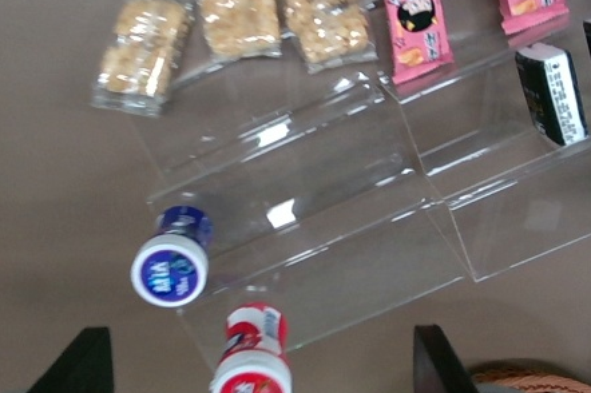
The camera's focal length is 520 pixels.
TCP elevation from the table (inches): 15.4
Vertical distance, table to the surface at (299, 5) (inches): 1.4
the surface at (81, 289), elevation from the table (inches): 0.0
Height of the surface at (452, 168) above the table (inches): 0.0
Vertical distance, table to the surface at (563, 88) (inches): 5.7
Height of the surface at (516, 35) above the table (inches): 2.0
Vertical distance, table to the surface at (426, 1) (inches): 2.7
